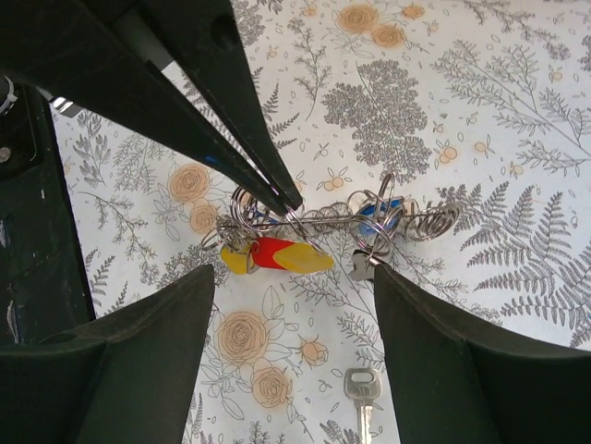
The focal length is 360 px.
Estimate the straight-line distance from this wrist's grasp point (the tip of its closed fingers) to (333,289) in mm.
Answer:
133

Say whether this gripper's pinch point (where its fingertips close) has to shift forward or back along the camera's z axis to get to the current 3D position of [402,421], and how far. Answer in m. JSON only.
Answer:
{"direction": "back", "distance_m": 0.041}

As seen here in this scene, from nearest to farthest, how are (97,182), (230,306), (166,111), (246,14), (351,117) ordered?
1. (166,111)
2. (230,306)
3. (351,117)
4. (97,182)
5. (246,14)

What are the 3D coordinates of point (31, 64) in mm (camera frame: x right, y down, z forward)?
(-53, -33, 73)

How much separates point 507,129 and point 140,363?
32.1cm

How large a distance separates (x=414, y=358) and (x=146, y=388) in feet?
0.222

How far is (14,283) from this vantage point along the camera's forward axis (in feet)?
1.067

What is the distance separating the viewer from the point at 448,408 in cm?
7.5

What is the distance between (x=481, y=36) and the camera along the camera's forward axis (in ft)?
1.099

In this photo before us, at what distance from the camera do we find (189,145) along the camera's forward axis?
112 millimetres

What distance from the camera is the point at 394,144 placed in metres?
0.310

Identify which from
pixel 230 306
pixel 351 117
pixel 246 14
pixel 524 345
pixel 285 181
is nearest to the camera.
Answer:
pixel 524 345

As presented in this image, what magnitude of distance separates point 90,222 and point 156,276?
0.092 meters

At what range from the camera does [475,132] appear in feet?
0.989

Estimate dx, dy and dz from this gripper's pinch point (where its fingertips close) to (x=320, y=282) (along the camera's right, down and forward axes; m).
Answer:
(0.021, 0.024, 0.130)

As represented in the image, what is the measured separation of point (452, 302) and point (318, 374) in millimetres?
109

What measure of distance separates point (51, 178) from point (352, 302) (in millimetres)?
325

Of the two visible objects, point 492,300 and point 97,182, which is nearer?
point 492,300

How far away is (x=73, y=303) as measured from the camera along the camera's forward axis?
309 millimetres

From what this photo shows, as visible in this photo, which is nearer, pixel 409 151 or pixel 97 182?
pixel 409 151

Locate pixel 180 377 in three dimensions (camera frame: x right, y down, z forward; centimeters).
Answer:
(-3.4, 4.5, 10.6)

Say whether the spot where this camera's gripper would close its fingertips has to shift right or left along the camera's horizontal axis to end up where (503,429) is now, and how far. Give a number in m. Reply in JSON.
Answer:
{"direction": "right", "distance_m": 0.036}

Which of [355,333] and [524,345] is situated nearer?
[524,345]

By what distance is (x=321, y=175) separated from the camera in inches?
12.26

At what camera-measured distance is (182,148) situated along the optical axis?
0.112m

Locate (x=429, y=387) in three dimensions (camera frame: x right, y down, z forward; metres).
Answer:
(0.032, 0.038, 0.086)

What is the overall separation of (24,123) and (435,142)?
42.1cm
